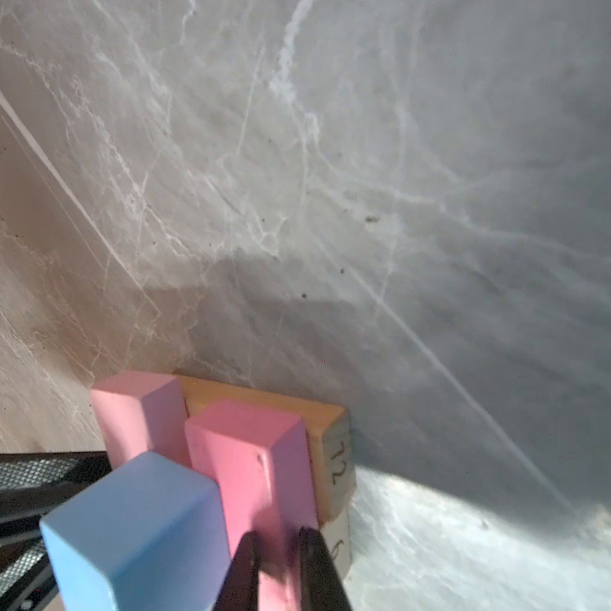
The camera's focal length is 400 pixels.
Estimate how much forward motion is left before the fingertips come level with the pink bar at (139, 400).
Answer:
The pink bar at (139, 400): 0.03 meters.
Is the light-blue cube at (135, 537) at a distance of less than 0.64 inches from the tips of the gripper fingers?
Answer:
no
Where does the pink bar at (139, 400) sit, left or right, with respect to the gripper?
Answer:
I'm going with left.
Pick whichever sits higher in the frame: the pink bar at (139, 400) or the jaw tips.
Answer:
The pink bar at (139, 400) is higher in the frame.
